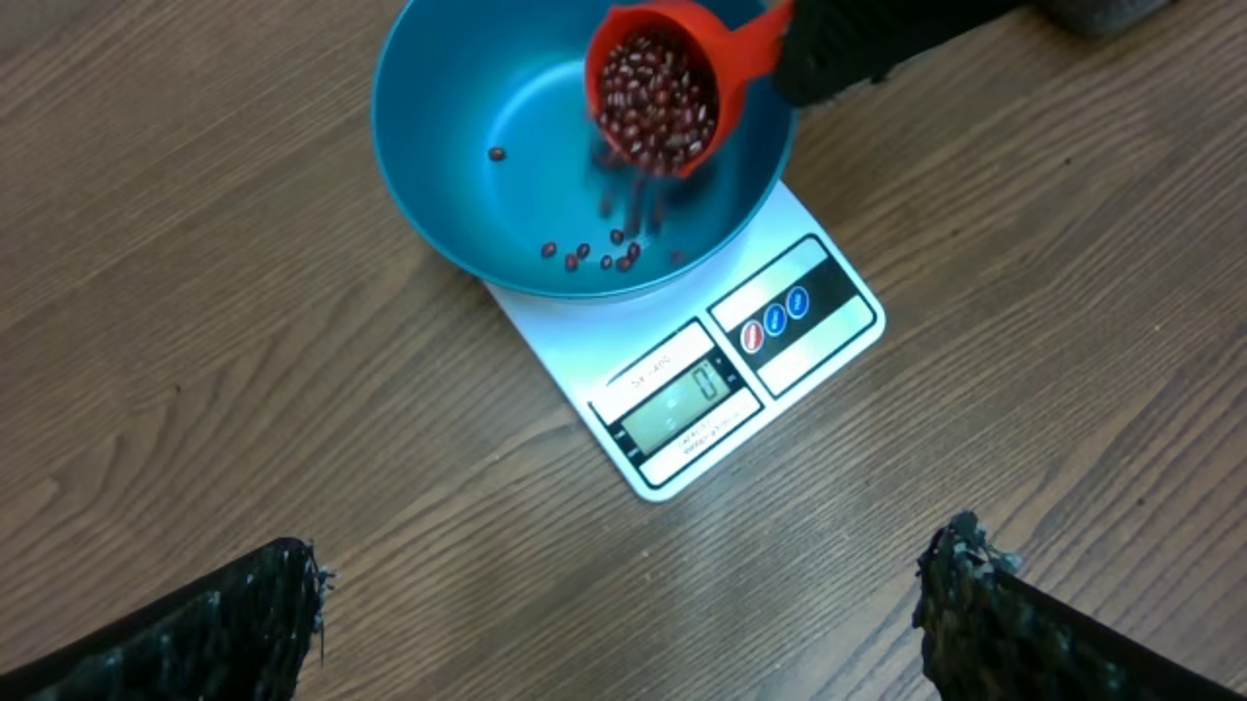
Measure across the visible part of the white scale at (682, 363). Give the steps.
True size ≈ 15.2 cm
Edges: (570, 399), (815, 220)
Apparent size = √((815 − 570)² + (399 − 220)²) = 303 px
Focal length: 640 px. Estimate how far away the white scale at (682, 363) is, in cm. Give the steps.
Distance = focal length × true size / apparent size = 640 × 15.2 / 303 = 32.1 cm
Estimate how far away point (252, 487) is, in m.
0.321
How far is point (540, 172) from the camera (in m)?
0.308
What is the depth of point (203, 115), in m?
0.368
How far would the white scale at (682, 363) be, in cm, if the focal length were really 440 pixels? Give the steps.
Distance = focal length × true size / apparent size = 440 × 15.2 / 303 = 22.1 cm
